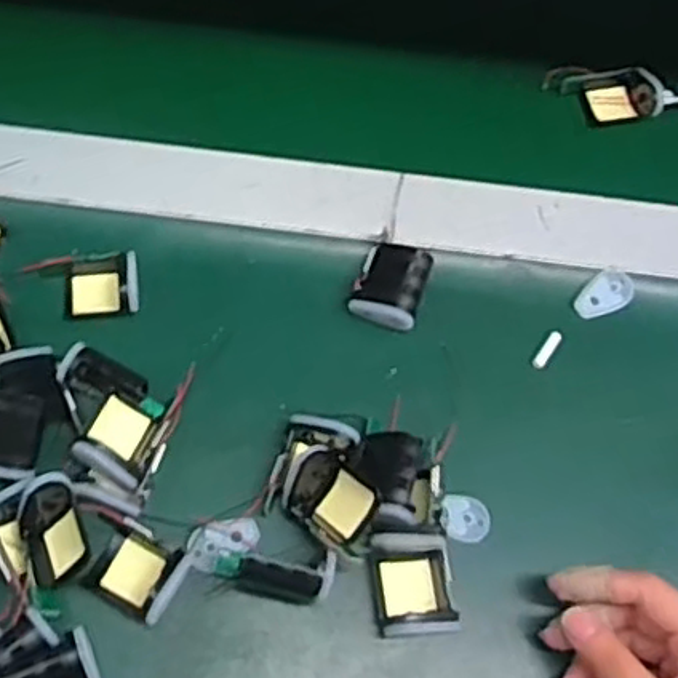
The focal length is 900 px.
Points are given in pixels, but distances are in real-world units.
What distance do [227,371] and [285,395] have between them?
0.033 metres

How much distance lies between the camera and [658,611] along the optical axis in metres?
0.410

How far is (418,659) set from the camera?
43.3 cm

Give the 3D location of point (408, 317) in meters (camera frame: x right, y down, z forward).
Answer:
(0.036, -0.012, 0.488)

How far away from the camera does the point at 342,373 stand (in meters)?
0.486

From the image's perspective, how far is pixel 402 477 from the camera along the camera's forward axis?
1.444 feet

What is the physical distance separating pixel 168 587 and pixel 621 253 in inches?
12.44

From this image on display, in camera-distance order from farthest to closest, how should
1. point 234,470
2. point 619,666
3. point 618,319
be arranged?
1. point 618,319
2. point 234,470
3. point 619,666

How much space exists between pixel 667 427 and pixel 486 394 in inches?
3.94

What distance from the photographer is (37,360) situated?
44.5cm

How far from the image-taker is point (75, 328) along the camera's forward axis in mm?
474

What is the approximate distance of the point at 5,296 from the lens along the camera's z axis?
0.471 meters

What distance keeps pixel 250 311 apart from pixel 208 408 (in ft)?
0.203

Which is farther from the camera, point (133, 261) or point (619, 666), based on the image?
point (133, 261)

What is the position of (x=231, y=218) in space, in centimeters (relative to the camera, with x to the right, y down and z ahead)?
(-6.3, -7.1, 51.8)

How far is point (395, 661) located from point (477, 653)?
0.038m

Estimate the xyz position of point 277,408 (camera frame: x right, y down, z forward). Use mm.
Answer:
(-33, 36, 475)

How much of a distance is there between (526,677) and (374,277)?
0.690 feet

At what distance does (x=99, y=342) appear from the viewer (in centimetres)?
47.4

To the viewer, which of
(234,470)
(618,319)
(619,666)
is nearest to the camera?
(619,666)

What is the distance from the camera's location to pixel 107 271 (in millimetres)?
489

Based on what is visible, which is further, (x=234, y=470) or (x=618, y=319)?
(x=618, y=319)

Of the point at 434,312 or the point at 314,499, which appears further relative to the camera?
the point at 434,312
